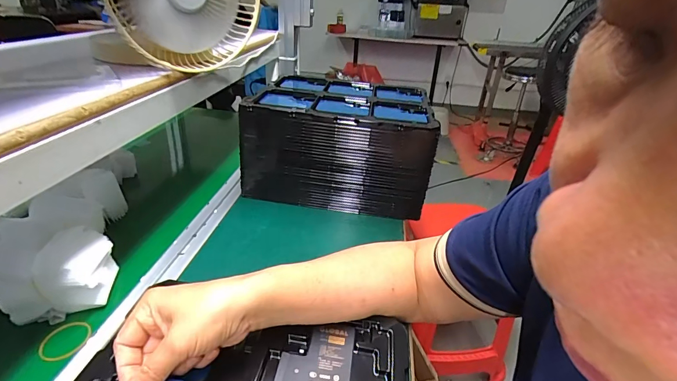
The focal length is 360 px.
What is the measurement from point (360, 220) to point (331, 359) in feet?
1.002

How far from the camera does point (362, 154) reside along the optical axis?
581 millimetres

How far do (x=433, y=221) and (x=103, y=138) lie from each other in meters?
0.958

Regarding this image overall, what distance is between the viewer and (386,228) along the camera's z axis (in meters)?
0.610

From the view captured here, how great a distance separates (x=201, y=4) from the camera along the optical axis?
0.456 meters

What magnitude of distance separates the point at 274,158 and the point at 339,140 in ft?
0.383

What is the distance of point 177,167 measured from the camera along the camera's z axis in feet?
3.668

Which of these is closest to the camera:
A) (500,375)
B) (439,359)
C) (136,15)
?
(136,15)

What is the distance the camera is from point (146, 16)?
45.2 centimetres

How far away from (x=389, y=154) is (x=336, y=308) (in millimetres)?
295

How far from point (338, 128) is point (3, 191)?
15.60 inches

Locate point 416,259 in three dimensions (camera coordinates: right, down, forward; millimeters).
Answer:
(88, 78, 406)

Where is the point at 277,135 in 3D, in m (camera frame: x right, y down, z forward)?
(-0.098, -0.090, 0.582)

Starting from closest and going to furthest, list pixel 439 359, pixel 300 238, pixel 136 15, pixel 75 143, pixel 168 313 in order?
pixel 168 313 → pixel 75 143 → pixel 136 15 → pixel 300 238 → pixel 439 359

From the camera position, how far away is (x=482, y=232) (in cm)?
32.5

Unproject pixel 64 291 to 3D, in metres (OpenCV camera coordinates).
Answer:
(-0.297, 0.109, 0.389)

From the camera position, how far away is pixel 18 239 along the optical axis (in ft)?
1.297

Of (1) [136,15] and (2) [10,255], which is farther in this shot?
(1) [136,15]

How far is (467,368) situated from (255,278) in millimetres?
1006

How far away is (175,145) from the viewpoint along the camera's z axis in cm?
103.8

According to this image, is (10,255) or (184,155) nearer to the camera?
(10,255)

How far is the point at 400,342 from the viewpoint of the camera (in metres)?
0.359

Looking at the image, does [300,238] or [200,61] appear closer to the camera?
[200,61]
